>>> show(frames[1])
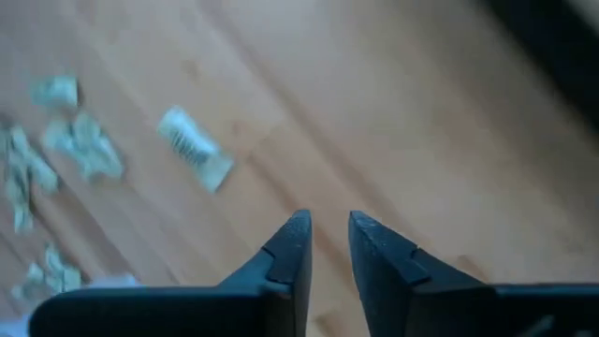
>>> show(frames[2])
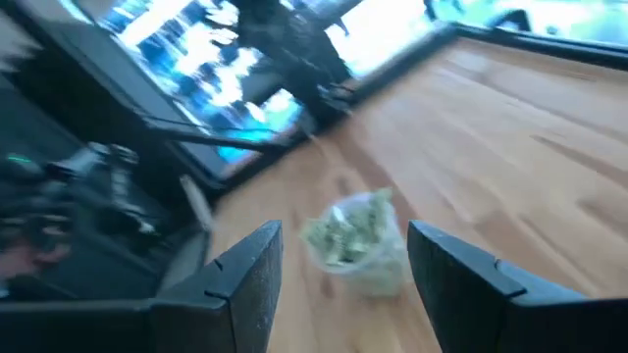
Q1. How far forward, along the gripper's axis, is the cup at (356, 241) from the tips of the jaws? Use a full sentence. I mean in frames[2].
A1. The approach-axis offset between the TCP and the cup at (356, 241) is 20.0 centimeters.

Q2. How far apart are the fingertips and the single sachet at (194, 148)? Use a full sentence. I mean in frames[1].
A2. The straight-line distance between the gripper tips and the single sachet at (194, 148) is 13.1 centimeters.

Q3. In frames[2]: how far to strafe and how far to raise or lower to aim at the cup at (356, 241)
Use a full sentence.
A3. Along its own axes, the gripper should go toward the cup at (356, 241) by 2.9 centimeters right and 12.9 centimeters down.

